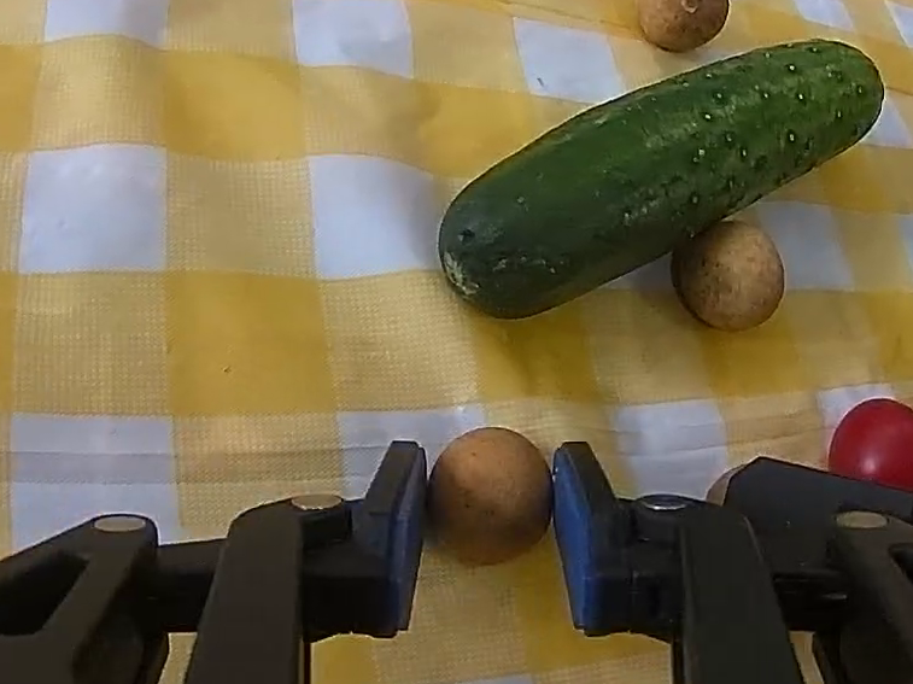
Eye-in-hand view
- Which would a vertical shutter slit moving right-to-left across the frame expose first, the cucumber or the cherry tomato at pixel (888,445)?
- the cherry tomato
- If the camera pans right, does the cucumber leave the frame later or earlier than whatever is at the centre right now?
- later
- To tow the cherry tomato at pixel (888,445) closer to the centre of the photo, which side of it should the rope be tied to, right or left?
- left
